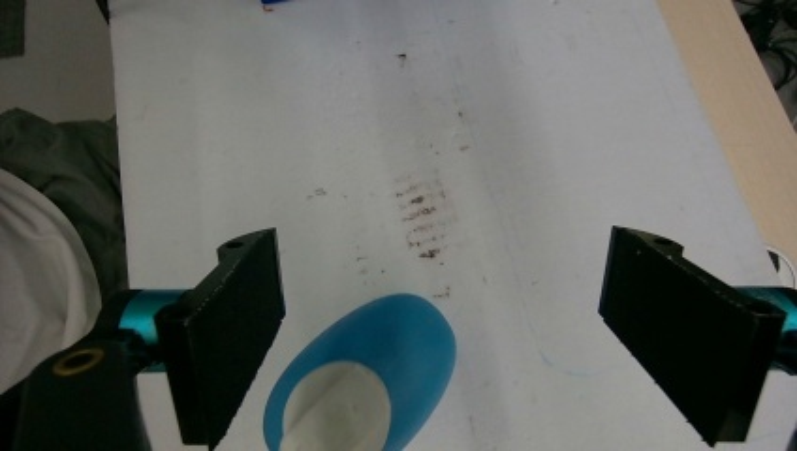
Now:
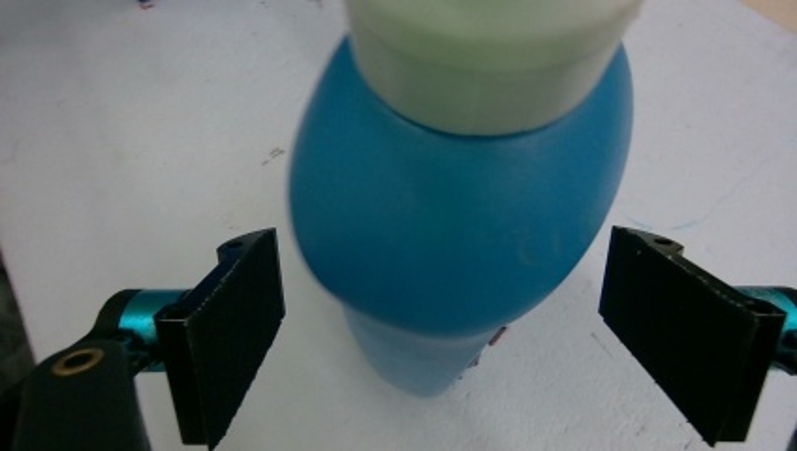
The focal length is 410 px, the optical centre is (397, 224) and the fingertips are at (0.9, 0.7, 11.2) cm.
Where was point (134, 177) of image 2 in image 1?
[217, 169]
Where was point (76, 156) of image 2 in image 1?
[182, 135]
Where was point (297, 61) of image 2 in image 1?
[364, 114]
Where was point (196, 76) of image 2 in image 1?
[285, 96]
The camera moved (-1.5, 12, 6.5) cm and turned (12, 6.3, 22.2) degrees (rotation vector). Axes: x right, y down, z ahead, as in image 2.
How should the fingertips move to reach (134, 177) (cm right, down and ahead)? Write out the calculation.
Match in image 1: (217, 169)
Lens distortion: small
Corrected for the turn = (217, 169) rotated by (-12, -6.3, -22.2) degrees = (167, 339)
Shift in y = 339 - 177 = 162 px
Pixels from centre = 339 - 224 = 115 px
Depth = (focal length * move down - pixels from centre * move ahead) / shift = (410 * 12 - 115 * 6.5) / 162 = (4920 - 747.5) / 162 = 4172.5 / 162 = 25.8 cm
Right of the camera ~ -16.8 cm
Down from the camera ~ -3.0 cm
Offset = (right, down, depth) - fingertips = (-16.8, -3.0, 25.8) - (0.9, 0.7, 11.2) = (-17.7, -3.7, 14.6) cm
Is that point where the fingertips would close? no
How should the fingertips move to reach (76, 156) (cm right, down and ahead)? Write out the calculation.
Match in image 1: (182, 135)
Lens distortion: small
Corrected for the turn = (182, 135) rotated by (-12, -6.3, -22.2) degrees = (120, 319)
Shift in y = 319 - 156 = 163 px
Pixels from centre = 319 - 224 = 95 px
Depth = (focal length * move down - pixels from centre * move ahead) / shift = (410 * 12 - 95 * 6.5) / 163 = (4920 - 617.5) / 163 = 4302.5 / 163 = 26.4 cm
Right of the camera ~ -21.0 cm
Down from the camera ~ -4.4 cm
Offset = (right, down, depth) - fingertips = (-21.0, -4.4, 26.4) - (0.9, 0.7, 11.2) = (-21.9, -5.1, 15.2) cm
Is that point where the fingertips would close? no
